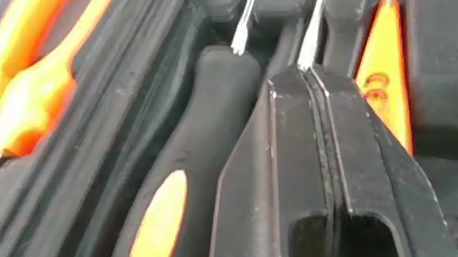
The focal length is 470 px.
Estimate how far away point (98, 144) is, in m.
0.115
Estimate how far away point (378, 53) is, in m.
0.115
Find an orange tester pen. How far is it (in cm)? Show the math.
Position in the image: (384, 68)
Edges: (362, 59), (405, 56)
Size in the image = √((405 − 362)² + (59 − 56)²) = 43 px
Physical size ≈ 1.1 cm
Distance = focal length × physical size / size in the image = 470 × 1.1 / 43 = 12.0 cm
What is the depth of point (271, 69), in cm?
12.8
